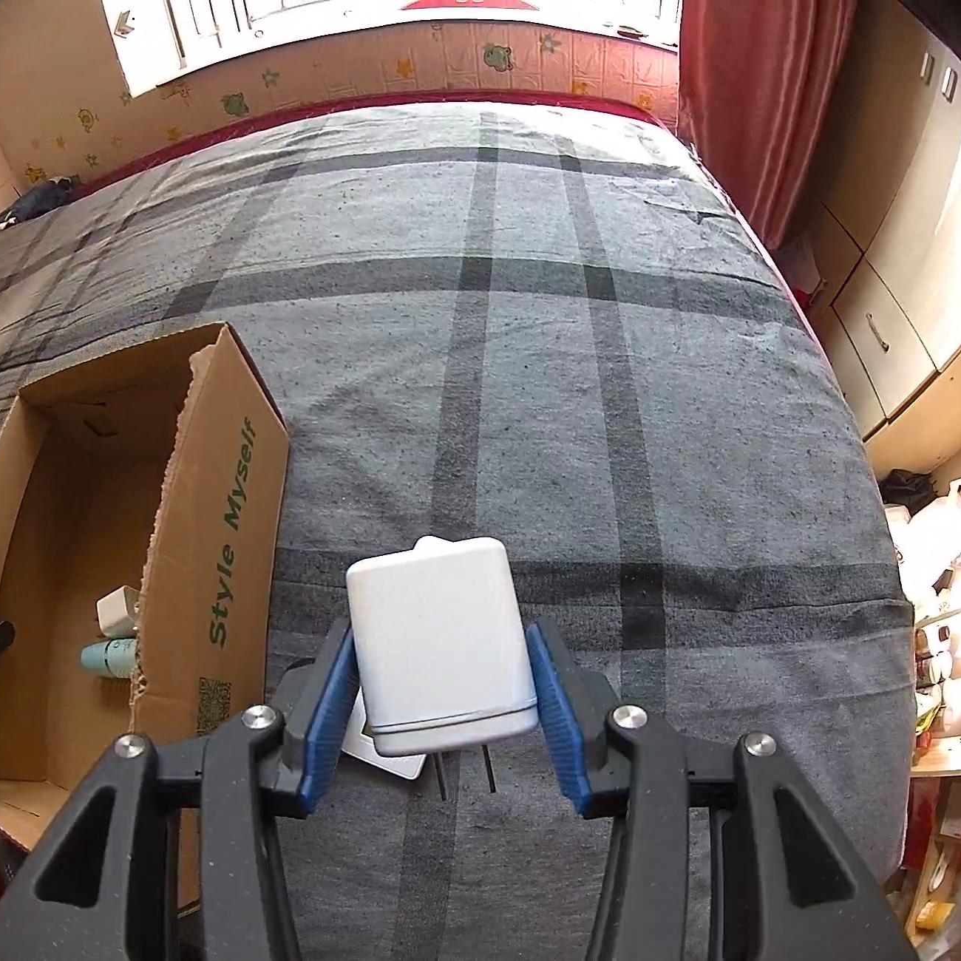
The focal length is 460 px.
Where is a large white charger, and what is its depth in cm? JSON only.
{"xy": [437, 639], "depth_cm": 10.2}
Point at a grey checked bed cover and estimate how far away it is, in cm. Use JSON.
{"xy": [602, 413], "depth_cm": 30.8}
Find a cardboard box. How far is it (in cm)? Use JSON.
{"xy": [225, 517], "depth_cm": 21.8}
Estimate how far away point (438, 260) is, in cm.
39.2
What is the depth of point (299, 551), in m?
0.281
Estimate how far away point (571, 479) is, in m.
0.286
